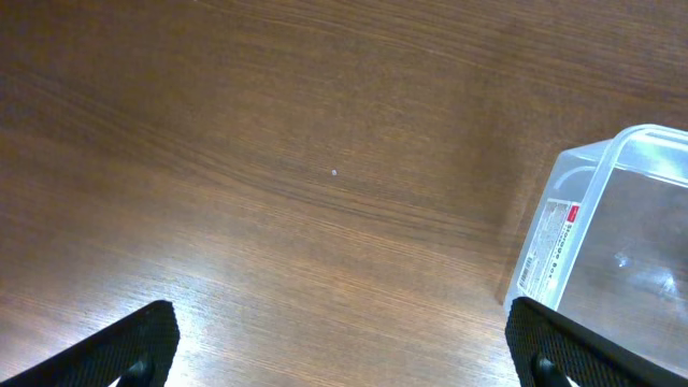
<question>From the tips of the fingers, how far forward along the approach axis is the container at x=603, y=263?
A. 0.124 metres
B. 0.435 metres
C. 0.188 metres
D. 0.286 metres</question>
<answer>C</answer>
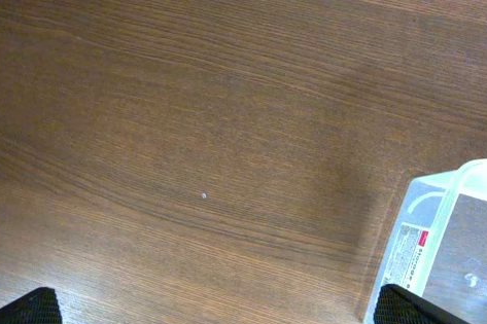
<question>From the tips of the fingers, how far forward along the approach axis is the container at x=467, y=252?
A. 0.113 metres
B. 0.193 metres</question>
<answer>B</answer>
